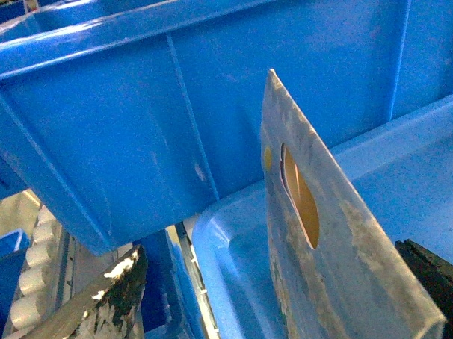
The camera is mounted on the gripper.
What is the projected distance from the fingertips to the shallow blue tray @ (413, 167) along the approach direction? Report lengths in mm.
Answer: Estimated 177mm.
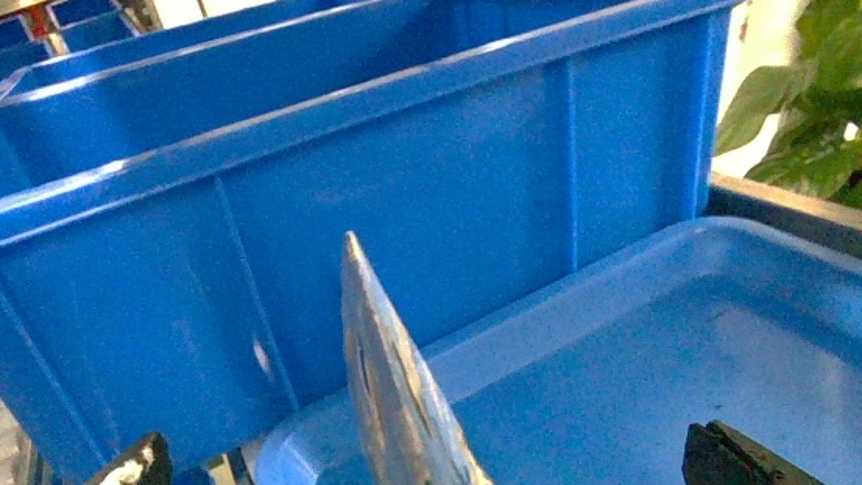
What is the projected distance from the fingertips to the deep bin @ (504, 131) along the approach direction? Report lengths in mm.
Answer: Estimated 258mm.
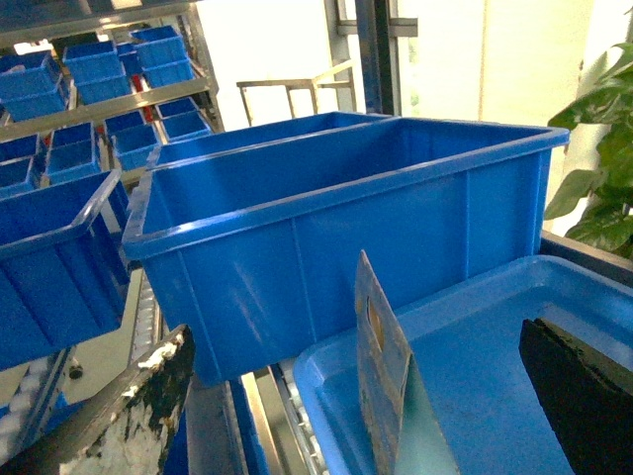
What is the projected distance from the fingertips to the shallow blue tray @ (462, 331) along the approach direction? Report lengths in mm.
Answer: Estimated 244mm.
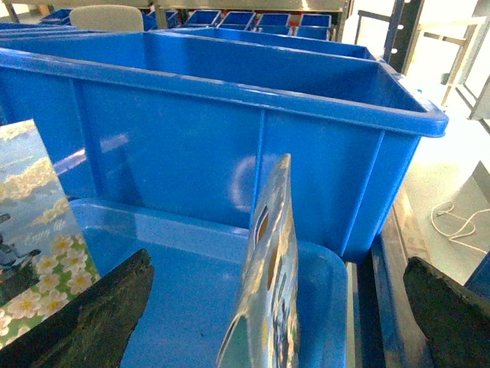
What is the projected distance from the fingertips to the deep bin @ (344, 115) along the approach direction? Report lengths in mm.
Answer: Estimated 162mm.
